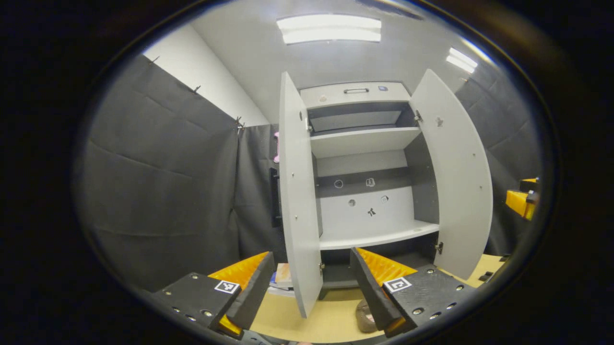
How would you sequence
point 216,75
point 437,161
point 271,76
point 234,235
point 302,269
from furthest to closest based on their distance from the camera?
point 271,76, point 216,75, point 234,235, point 437,161, point 302,269

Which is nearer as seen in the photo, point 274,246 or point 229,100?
point 274,246

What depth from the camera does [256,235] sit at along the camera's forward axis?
1.056 meters

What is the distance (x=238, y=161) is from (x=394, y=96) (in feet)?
4.159

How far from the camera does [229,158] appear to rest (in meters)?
1.195

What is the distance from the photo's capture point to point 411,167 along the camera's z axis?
660 mm

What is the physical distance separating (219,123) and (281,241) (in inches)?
48.86

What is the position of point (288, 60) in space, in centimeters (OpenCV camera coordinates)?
(-29.2, -187.7, 158.6)

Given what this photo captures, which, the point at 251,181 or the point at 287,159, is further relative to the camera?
the point at 251,181

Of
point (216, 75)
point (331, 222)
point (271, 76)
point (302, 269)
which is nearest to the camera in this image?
point (302, 269)

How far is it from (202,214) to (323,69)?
7.934 ft

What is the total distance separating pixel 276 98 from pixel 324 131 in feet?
7.363

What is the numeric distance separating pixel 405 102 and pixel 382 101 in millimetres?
122

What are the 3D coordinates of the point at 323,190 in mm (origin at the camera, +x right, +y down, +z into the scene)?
(78, 89, 814)

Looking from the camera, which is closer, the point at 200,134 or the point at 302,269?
the point at 302,269

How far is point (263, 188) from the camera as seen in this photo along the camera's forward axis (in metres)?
1.186

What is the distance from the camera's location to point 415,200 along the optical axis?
62.6cm

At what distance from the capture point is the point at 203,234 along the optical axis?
2.484ft

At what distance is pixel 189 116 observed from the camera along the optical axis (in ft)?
2.524

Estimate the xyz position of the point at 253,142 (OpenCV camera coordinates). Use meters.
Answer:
(-0.514, -0.356, 1.327)

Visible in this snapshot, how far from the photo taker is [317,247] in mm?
460

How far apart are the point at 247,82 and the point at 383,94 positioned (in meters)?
2.415

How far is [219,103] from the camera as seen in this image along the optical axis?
1.459 metres
